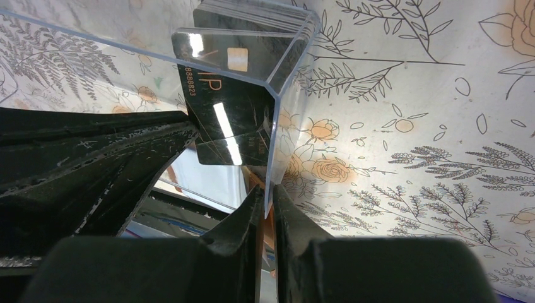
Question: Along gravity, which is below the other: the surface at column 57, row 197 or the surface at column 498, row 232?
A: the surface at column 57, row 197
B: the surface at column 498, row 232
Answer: B

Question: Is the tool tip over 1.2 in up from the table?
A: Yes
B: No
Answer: A

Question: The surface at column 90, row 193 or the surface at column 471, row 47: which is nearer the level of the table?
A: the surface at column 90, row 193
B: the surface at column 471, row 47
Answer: B

